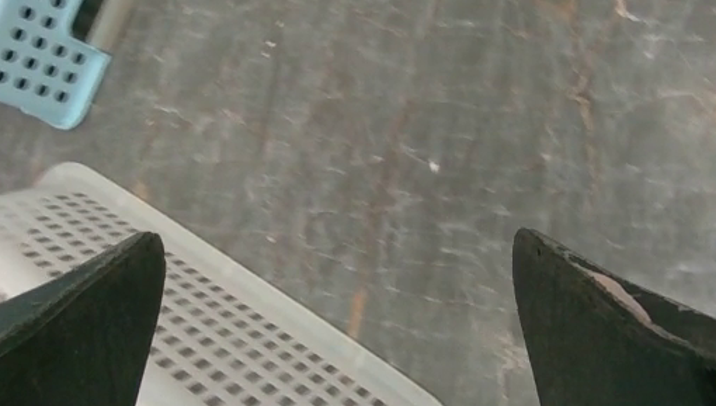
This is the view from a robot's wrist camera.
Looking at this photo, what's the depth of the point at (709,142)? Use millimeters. In this image, the depth of the point at (709,142) is roughly 284 millimeters.
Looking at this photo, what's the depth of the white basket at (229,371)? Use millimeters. In this image, the depth of the white basket at (229,371) is roughly 292 millimeters.
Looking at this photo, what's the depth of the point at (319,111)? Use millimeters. In this image, the depth of the point at (319,111) is roughly 359 millimeters.
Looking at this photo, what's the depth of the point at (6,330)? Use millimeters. In this image, the depth of the point at (6,330) is roughly 86 millimeters.
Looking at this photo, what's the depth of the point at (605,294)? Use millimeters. In this image, the depth of the point at (605,294) is roughly 102 millimeters.
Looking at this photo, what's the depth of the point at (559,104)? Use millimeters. In this image, the depth of the point at (559,104) is roughly 310 millimeters.
